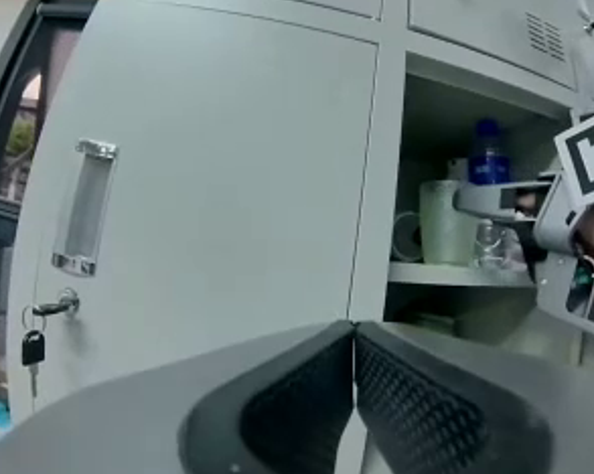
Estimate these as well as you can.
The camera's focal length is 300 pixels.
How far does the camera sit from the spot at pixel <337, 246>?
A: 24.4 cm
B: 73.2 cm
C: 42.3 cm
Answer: A
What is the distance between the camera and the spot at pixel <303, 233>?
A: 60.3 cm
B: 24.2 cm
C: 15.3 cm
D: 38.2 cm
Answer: B
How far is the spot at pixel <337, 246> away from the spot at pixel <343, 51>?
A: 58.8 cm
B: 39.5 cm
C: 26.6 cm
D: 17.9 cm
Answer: D
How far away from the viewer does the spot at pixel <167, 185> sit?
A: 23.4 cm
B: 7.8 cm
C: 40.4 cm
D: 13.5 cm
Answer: A
